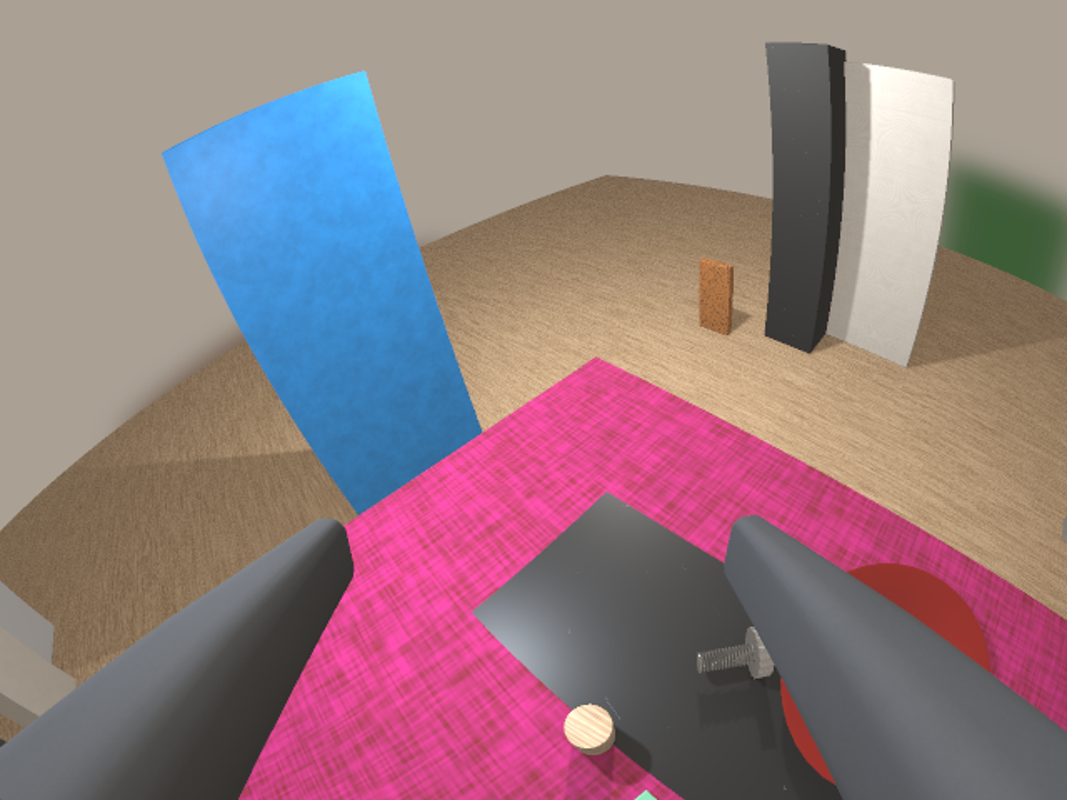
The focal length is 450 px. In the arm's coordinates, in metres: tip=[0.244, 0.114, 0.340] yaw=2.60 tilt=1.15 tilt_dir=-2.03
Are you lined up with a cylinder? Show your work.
Cylinder: at (591, 729)
Where the gripper would land if it went straight down: (606, 732)
Error right in the picture: about -0.011 m
Error up in the picture: about 0.004 m
Picture right, in the arm's axes = (cos(yaw), sin(yaw)) = (cos(2.60), sin(2.60)) = (-0.857, 0.516)
Picture up, in the arm's axes = (-sin(yaw), cos(yaw)) = (-0.516, -0.857)
Move = error right * picture right + error up * picture up = -0.011 * (-0.857, 0.516) + 0.004 * (-0.516, -0.857) = (0.007, -0.009) m
New position = tip + move = (0.244, 0.114) + (0.007, -0.009) = (0.251, 0.105) m
Length of the move = sqrt(0.007^2 + (-0.009)^2) = 0.011 m
Lined up (within 0.02 m)? 0.011 < 0.02, so yes
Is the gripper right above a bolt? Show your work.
Bolt: at (739, 655)
Where the gripper would land if it went straight down: (606, 732)
Error right in the picture: about 0.117 m
Error up in the picture: about 0.053 m
Picture right, in the arm's axes = (cos(yaw), sin(yaw)) = (cos(2.60), sin(2.60)) = (-0.857, 0.516)
Picture up, in the arm's axes = (-sin(yaw), cos(yaw)) = (-0.516, -0.857)
Move = error right * picture right + error up * picture up = 0.117 * (-0.857, 0.516) + 0.053 * (-0.516, -0.857) = (-0.128, 0.015) m
New position = tip + move = (0.244, 0.114) + (-0.128, 0.015) = (0.116, 0.129) m
Length of the move = sqrt((-0.128)^2 + 0.015^2) = 0.129 m
Lined up (within 0.02 m)? 0.129 >= 0.02, so no
